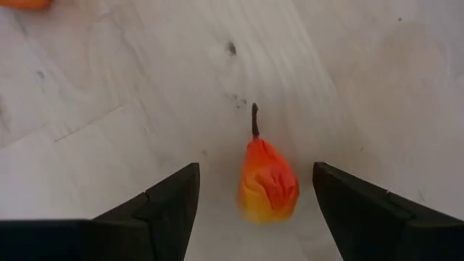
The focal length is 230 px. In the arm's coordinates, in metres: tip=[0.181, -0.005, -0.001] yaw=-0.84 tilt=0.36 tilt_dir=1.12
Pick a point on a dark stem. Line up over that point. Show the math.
Dark stem: pixel (255, 123)
Spot straight below the gripper: (255, 171)
Offset right in the image ≈ 0.000 m
Offset up in the image ≈ 0.022 m
Image right, in the arm's axes = (cos(yaw), sin(yaw)) = (cos(-0.84), sin(-0.84)) = (0.667, -0.745)
Image up, in the arm's axes = (-sin(yaw), cos(yaw)) = (0.745, 0.667)
Move = offset right * image right + offset up * image up = 0.000 * (0.667, -0.745) + 0.022 * (0.745, 0.667) = (0.016, 0.015) m
Goal = tip + move = (0.181, -0.005) + (0.016, 0.015) = (0.197, 0.010) m
Distance to move = sqrt(0.016^2 + 0.015^2) = 0.022 m
Lined up already (within 0.02 m)? 0.022 >= 0.02, so no
